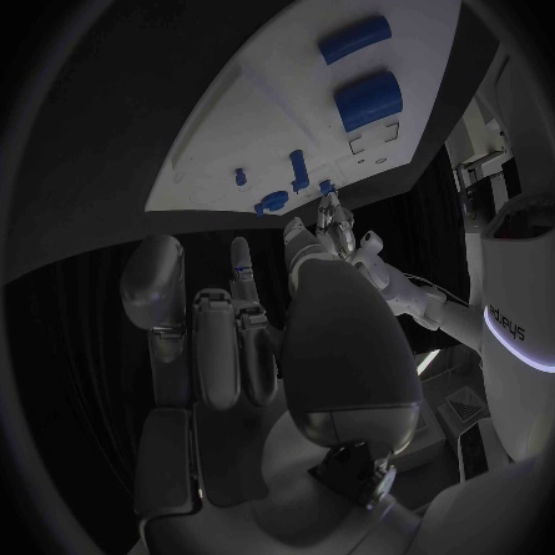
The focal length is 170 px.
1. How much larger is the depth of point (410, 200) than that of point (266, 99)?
Roughly 955 millimetres.
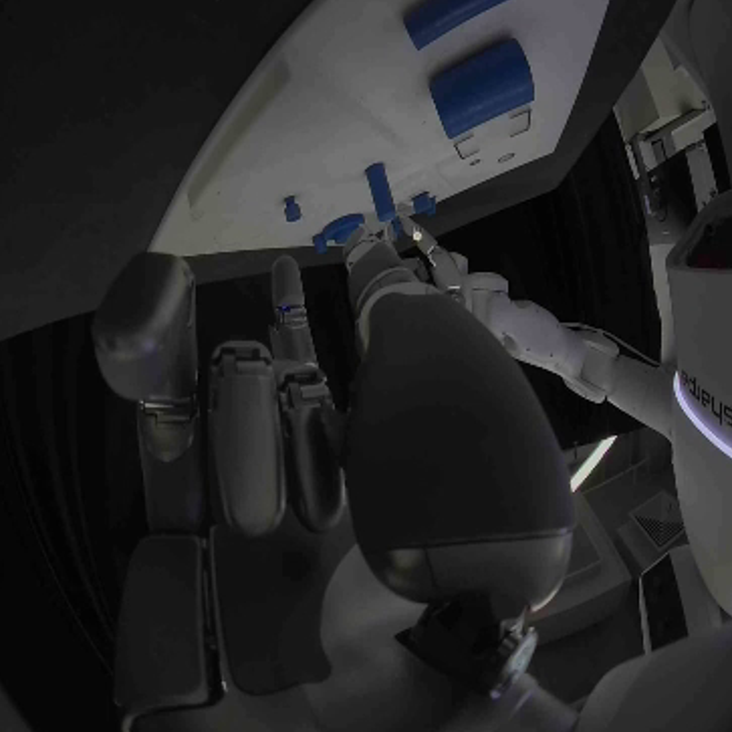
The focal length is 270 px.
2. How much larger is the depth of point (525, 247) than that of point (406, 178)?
Roughly 937 millimetres.
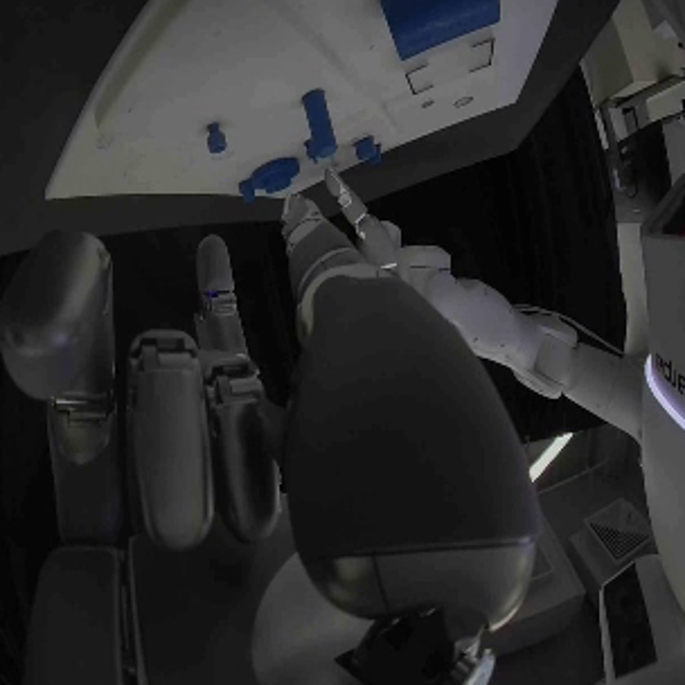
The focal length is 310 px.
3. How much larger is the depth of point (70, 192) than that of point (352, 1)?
Roughly 45 millimetres.
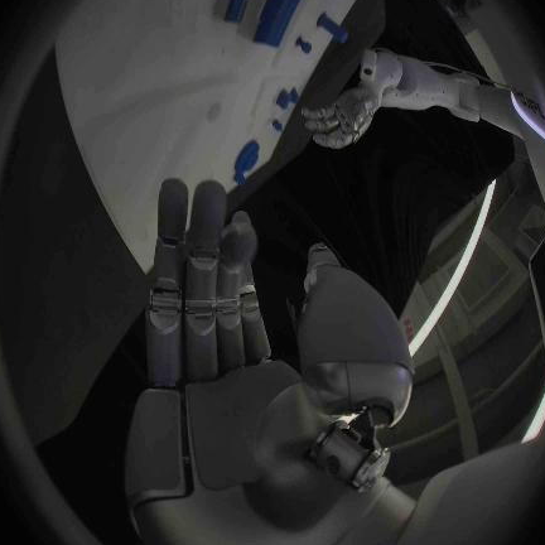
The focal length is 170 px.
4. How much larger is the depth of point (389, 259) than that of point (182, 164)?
Roughly 890 millimetres.
